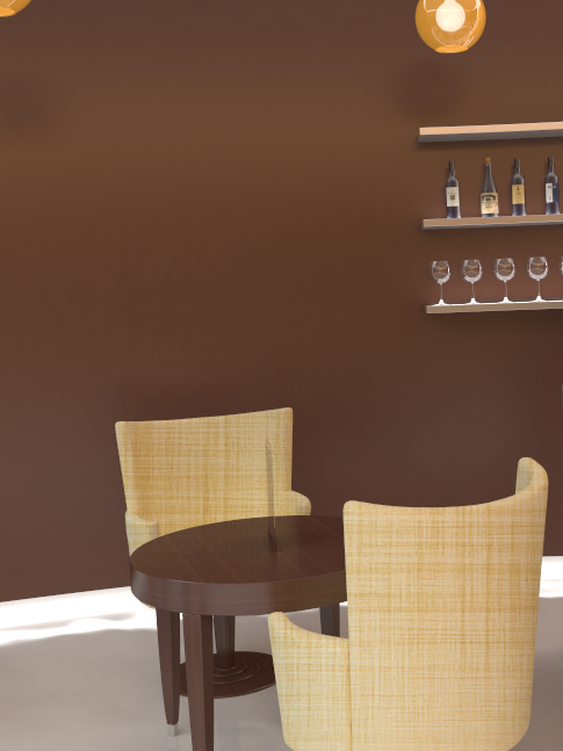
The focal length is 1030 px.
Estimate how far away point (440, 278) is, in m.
5.08
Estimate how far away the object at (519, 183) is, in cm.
513.1
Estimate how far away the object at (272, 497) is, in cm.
338.4
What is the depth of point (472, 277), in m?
5.08
